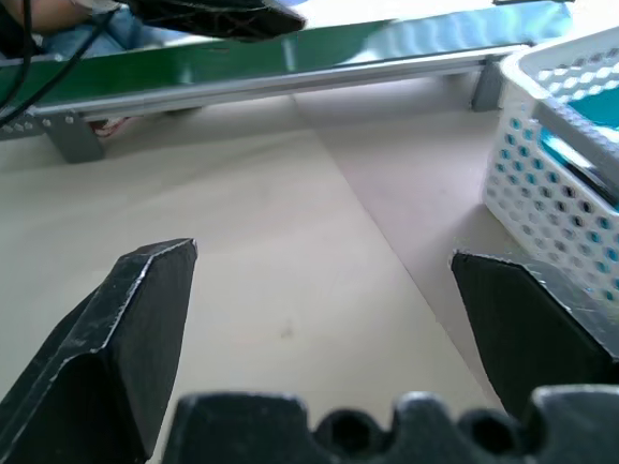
Determine the distance from the spot at <465, 48> to the spot at <424, 25>. Measure in meters. No need to be exact.
Answer: Roughly 0.06 m in a straight line.
What is the distance between the camera and the spot at <584, 179> in meters? No need to be exact.
Answer: 0.26 m from the camera.
Can you tell how far the spot at <69, 332> is from the camera in meters? No need to be exact.
Answer: Depth: 0.06 m.
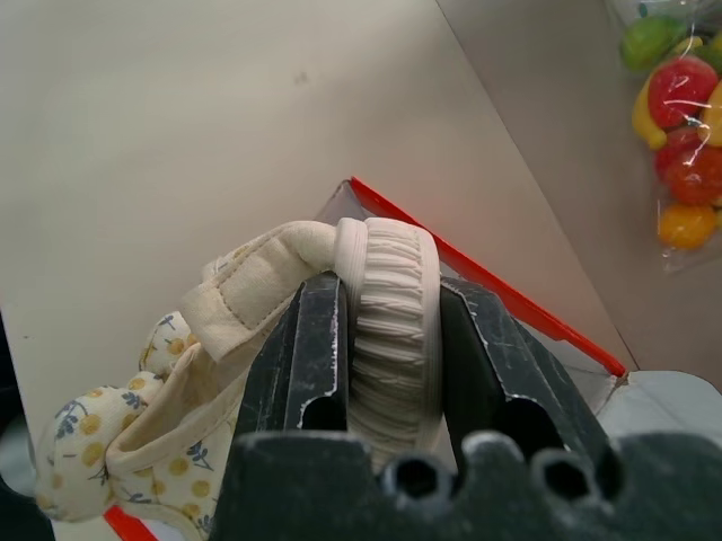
Determine the distance from the spot at <421, 88> to the spot at <659, 29>. Measure in meters. No need to be exact.
Answer: Roughly 0.13 m in a straight line.
What is the distance between the camera and the spot at <247, 309> in meters? No need to be exact.
Answer: 0.11 m from the camera.
Can you tell how far the spot at <421, 88> is from the camera in meters? No need to be exact.
Answer: Depth: 0.29 m.
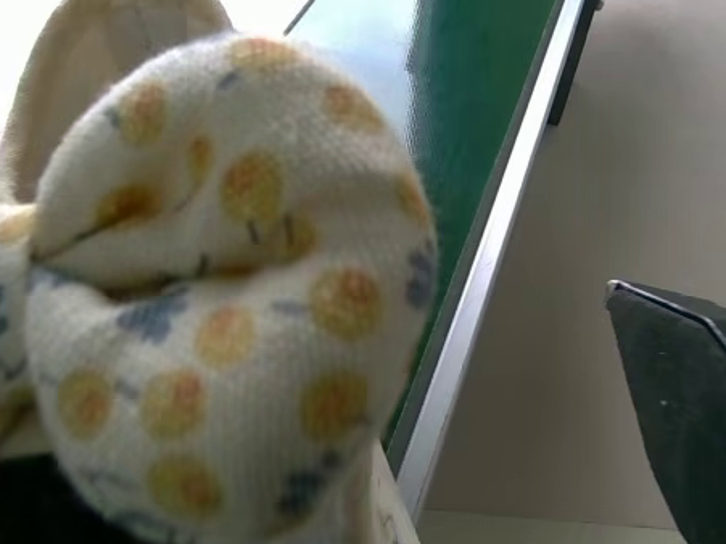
Determine the distance from the spot at <688, 375> to the spot at <723, 78>. Measure in meters. No need to be exact.
Answer: Roughly 0.27 m in a straight line.
What is the distance between the camera and the spot at <723, 78> in meters? No need to be exact.
Answer: 0.30 m from the camera.
Can you tell how far the spot at <636, 190> is from the camera in meters? No need to be exact.
Answer: Depth: 0.25 m.
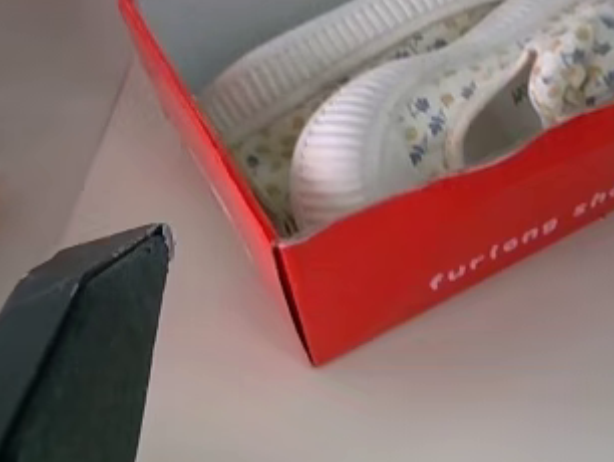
Determine the distance from the spot at <135, 444> to the spot at <368, 9>. Measure in meters. No need to be exact.
Answer: Roughly 0.22 m in a straight line.
What is the distance between the camera and the spot at <368, 9> in meters? No need to be exact.
Answer: 0.28 m from the camera.
Can you tell how far the spot at <135, 444> is from the camera in meters? No need to be exact.
Answer: Depth: 0.09 m.
